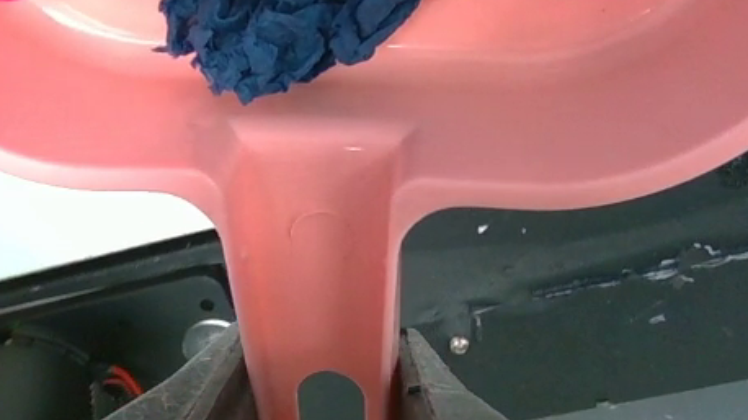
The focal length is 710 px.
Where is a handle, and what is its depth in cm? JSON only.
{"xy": [311, 234], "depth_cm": 10.0}
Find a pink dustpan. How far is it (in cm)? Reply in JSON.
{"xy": [570, 85], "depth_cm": 11.1}
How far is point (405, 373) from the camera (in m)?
0.113
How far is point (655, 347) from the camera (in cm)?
31.6
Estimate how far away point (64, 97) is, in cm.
10.9
